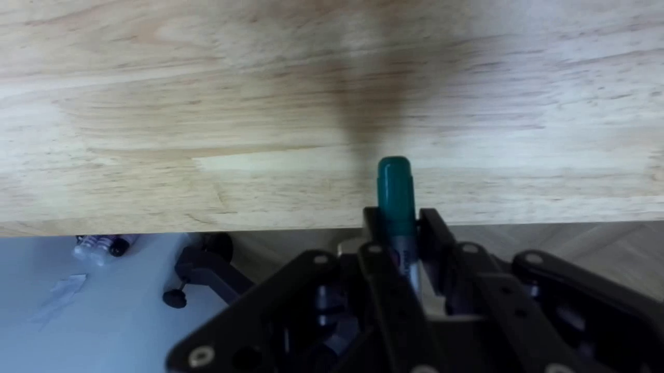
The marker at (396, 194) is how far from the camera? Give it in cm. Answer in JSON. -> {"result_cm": 16.1}
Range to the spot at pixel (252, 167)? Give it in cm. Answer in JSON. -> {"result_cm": 24.9}
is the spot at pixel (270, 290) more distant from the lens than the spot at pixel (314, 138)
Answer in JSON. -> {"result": false}
